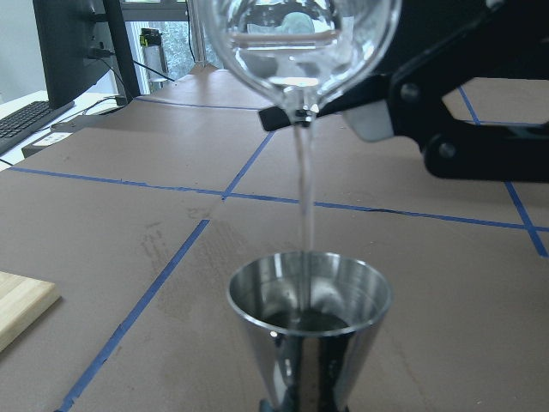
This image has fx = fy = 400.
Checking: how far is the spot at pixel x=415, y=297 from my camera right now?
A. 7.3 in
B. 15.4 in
B
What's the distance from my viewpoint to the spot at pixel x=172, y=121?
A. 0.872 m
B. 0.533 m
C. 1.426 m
A
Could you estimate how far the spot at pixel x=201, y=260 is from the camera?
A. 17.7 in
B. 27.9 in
A
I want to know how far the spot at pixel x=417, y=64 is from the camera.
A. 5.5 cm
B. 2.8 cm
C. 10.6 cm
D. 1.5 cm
C
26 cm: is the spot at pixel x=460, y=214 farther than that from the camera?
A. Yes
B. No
A
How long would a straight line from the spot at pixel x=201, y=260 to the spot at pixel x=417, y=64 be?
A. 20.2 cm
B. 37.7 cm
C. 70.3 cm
B
